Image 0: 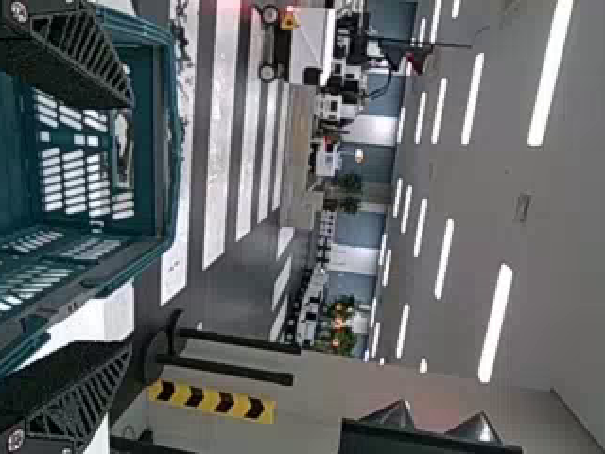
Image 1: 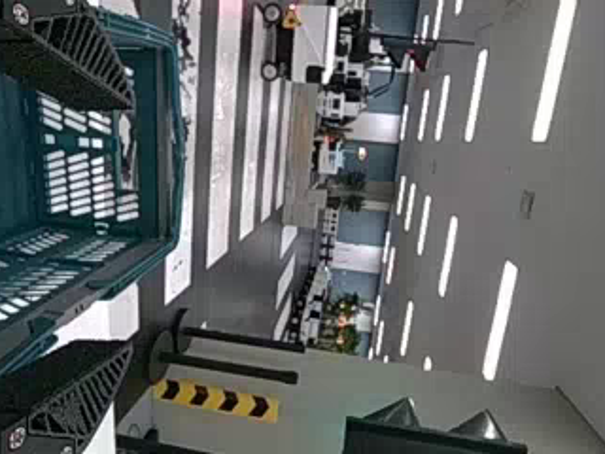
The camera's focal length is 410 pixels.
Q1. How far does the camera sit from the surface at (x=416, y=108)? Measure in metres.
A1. 11.36

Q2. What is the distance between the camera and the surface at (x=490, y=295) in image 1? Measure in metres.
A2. 4.47

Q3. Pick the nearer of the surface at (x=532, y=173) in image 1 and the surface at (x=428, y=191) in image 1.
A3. surface at (x=532, y=173) in image 1

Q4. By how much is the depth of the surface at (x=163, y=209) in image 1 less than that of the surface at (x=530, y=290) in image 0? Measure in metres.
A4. 3.11

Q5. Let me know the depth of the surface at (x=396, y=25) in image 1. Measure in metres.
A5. 12.41

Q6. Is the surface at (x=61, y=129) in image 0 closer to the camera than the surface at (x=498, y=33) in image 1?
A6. Yes.

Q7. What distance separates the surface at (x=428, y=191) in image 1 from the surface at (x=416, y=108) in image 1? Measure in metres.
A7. 3.86

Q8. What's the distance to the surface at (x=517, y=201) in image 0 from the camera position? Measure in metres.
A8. 3.98

